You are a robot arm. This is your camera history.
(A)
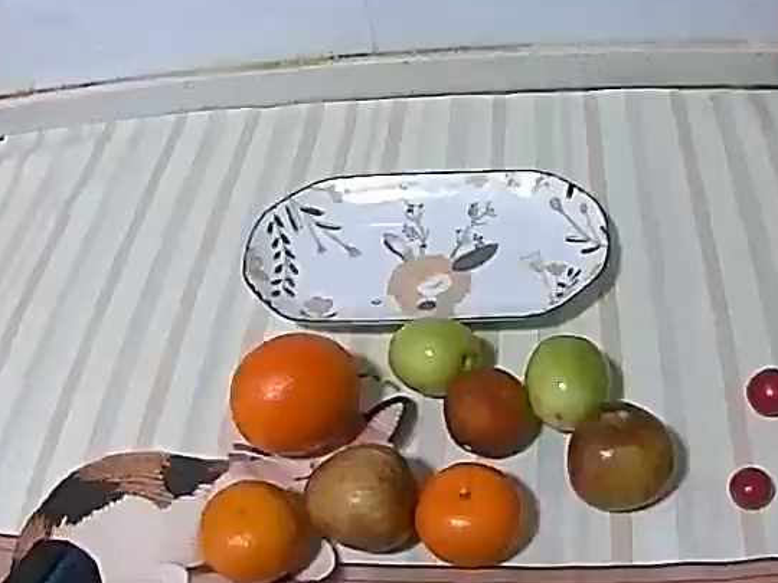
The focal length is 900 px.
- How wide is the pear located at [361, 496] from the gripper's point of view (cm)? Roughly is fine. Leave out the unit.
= 7
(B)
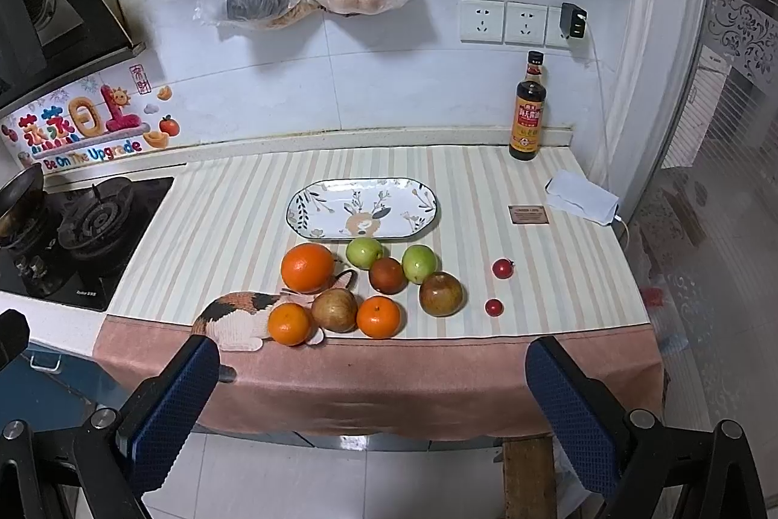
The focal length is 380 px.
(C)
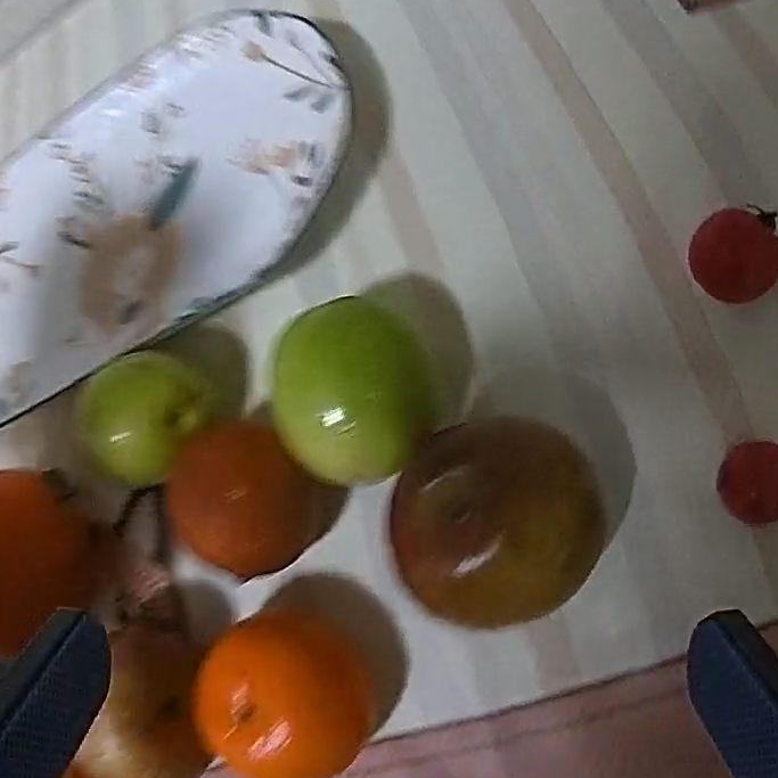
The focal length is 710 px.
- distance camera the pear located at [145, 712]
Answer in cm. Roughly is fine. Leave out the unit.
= 22
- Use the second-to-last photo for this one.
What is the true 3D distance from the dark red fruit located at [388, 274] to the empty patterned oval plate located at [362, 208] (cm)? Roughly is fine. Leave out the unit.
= 19
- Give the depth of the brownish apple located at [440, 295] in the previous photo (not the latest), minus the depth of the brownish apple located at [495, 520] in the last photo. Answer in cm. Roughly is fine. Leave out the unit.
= 34
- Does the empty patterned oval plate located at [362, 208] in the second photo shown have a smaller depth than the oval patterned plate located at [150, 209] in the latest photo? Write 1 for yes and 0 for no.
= 0
